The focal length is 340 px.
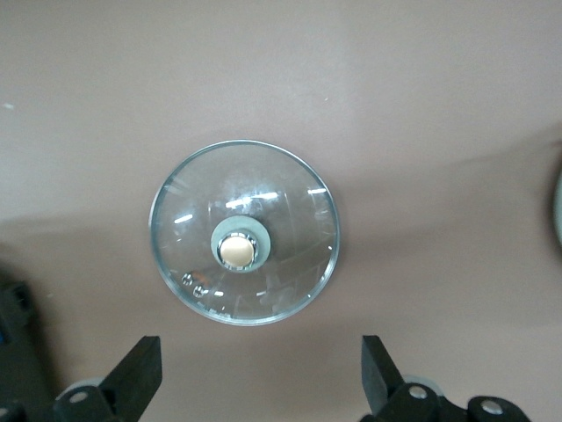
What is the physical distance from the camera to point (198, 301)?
45.2cm

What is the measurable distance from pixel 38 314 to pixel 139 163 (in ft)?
0.851

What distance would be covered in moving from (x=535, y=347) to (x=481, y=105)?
1.093 ft

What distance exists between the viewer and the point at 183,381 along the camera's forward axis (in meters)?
0.480

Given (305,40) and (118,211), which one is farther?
(118,211)

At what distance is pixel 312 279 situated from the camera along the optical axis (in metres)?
0.443

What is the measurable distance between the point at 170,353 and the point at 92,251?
0.176 meters

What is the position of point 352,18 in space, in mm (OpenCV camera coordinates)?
(77, -221, 379)

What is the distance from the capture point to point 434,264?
0.437 meters

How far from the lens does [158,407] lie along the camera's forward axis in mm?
490

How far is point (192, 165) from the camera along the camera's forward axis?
1.367ft

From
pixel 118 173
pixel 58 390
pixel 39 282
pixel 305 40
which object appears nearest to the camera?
pixel 305 40

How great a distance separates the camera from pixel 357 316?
1.492 ft

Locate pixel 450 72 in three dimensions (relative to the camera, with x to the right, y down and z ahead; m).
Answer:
(0.192, -0.164, 0.389)

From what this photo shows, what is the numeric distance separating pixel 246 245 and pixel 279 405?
264 mm

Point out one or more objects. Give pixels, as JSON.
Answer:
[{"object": "glass lid", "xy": [244, 232]}]

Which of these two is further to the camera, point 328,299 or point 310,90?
point 328,299

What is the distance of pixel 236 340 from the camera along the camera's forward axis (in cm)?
46.6
